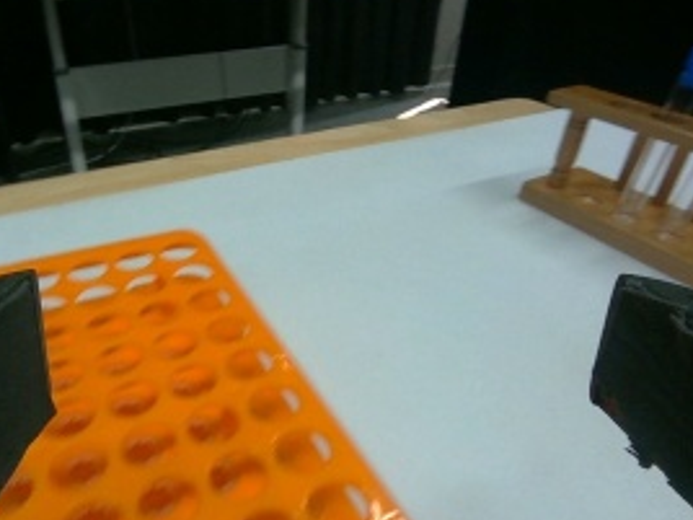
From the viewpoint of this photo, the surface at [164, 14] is 1888 mm away.
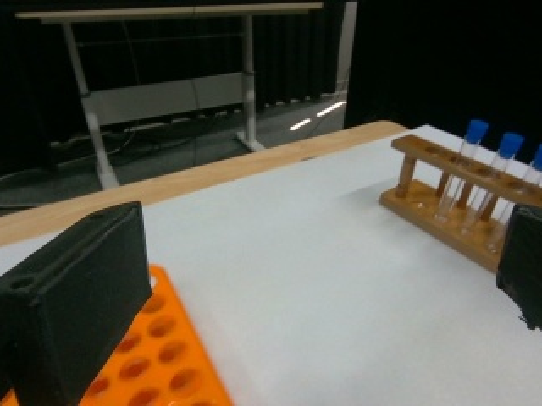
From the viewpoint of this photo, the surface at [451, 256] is 369 mm away.
